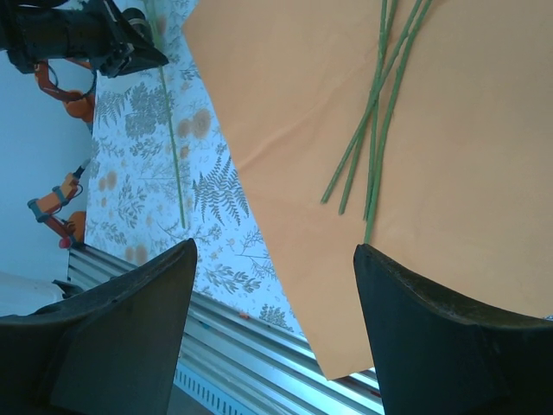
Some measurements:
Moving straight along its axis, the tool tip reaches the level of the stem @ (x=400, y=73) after 23 cm.
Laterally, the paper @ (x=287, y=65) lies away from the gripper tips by 1 cm right.
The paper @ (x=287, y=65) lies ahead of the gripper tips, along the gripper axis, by 32 cm.
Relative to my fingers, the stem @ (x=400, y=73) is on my right.
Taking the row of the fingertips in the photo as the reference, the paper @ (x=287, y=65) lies above it.
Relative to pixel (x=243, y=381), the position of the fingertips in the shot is higher.
